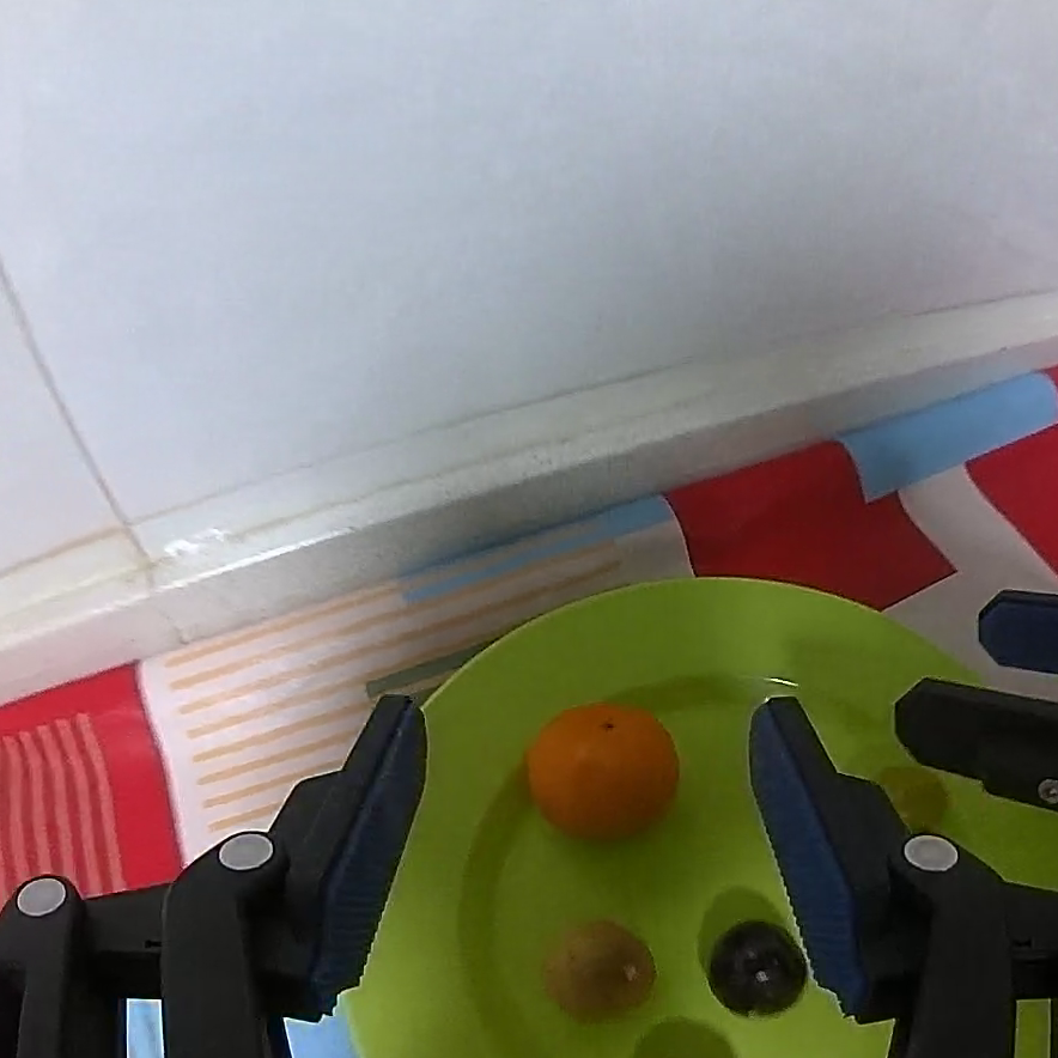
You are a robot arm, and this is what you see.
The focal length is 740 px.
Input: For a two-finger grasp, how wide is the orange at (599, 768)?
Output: 4.2 cm.
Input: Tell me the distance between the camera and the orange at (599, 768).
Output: 18.5 cm.
